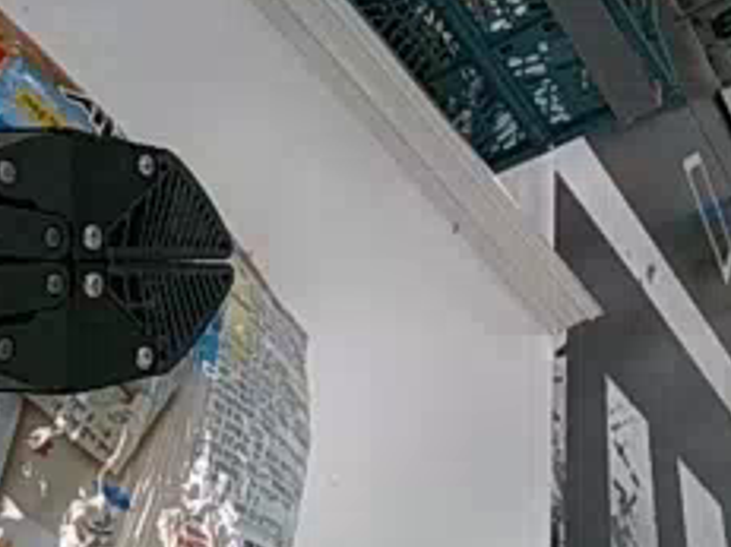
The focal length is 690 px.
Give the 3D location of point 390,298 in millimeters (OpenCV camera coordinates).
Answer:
(16, 15, 408)

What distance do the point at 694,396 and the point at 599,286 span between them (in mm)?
1141

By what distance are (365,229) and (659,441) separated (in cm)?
290.3

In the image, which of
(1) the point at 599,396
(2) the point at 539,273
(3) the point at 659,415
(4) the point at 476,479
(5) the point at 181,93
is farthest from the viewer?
(3) the point at 659,415

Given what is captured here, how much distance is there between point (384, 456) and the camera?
357 mm

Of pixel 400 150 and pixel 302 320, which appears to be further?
pixel 400 150

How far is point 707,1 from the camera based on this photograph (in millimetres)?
7367

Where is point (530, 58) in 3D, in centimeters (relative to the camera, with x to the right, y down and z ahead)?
(10.9, -14.2, 44.0)

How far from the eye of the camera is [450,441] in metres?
0.41

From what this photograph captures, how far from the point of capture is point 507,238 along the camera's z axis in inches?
19.67

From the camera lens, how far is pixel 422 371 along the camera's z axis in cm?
40.8

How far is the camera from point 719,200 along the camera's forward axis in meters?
6.37

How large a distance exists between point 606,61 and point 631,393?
264.4 cm

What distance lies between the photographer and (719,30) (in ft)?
24.63

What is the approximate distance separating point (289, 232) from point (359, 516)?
144 millimetres

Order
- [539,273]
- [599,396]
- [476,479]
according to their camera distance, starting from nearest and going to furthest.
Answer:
[476,479] → [539,273] → [599,396]

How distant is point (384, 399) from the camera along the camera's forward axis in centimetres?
37.3

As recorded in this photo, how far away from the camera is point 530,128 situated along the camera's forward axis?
0.48m

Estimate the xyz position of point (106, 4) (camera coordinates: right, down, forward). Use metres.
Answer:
(-0.114, -0.120, 0.315)

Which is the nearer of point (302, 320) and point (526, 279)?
point (302, 320)

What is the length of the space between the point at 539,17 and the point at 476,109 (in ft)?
0.26

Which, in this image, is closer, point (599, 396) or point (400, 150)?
point (400, 150)

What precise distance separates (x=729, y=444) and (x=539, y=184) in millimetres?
3838
